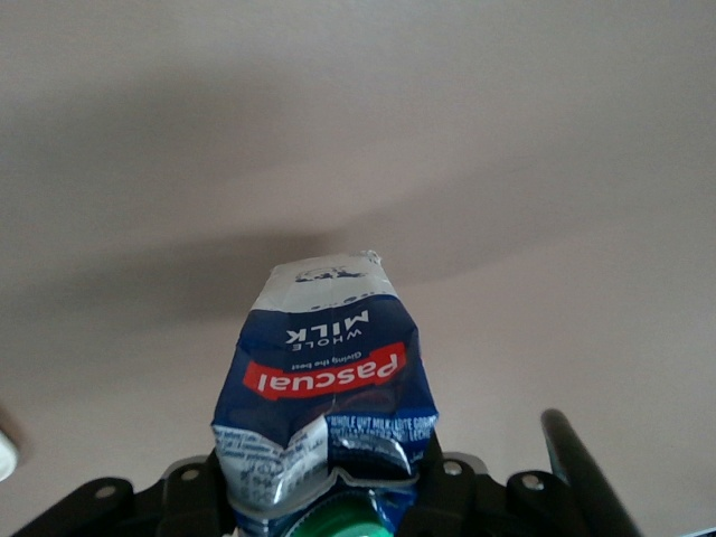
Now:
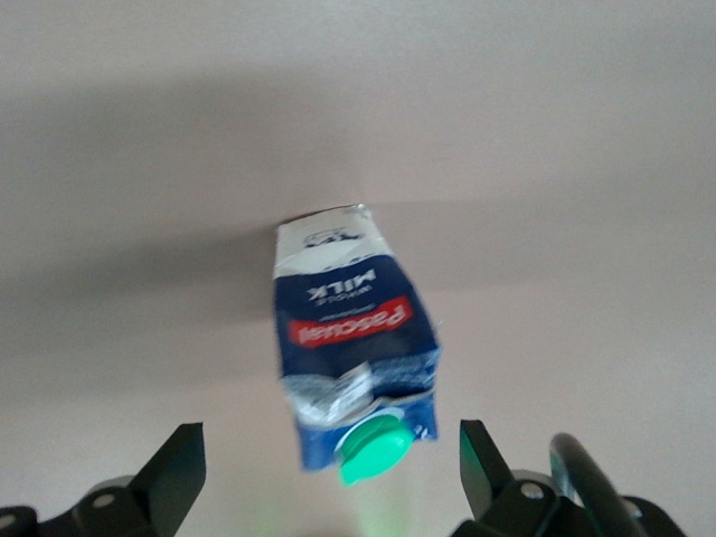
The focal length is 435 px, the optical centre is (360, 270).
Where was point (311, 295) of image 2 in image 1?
moved
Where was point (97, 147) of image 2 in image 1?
[228, 194]
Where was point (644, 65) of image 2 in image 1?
[698, 66]
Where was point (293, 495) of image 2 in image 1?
hidden
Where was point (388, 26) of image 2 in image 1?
[474, 62]
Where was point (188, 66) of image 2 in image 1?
[305, 117]
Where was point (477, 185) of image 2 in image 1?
[551, 188]
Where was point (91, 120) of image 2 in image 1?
[223, 172]
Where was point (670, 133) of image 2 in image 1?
out of view
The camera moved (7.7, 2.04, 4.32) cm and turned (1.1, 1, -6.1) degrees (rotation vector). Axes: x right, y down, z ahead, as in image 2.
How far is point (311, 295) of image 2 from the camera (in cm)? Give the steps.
Match in image 1: it moved, so can't triangulate
Depth ≈ 23.2 cm
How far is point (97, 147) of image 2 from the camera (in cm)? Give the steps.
Match in image 1: (228, 194)
Lens distortion: small
Corrected for the turn = (228, 194) rotated by (-1.1, -1, 6.1) degrees = (229, 188)
Shift in x = 229 − 97 = 132 px
Pixels from centre = 229 − 360 = -131 px
Depth = (focal length × move right − pixels from centre × move ahead) / shift = (435 × 7.7 − (-131) × 4.32) / 132 = (3349.5 − (-565.92)) / 132 = 3915.42 / 132 = 29.7 cm
